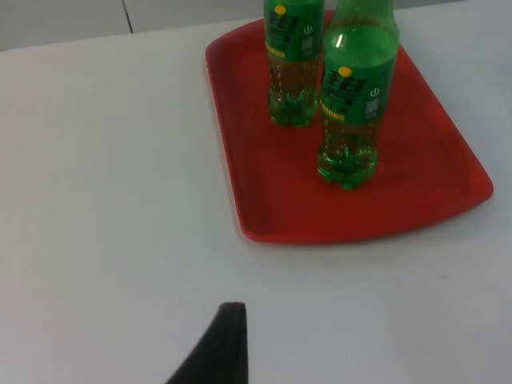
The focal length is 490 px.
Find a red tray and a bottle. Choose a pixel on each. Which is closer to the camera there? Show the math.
Red tray: at (429, 179), depth ≈ 51.5 cm
Bottle: at (362, 39), depth ≈ 38.3 cm
Compare the depths: 38.3 < 51.5
Answer: bottle
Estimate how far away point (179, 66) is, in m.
0.667
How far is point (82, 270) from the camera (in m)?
0.465
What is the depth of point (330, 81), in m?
0.419
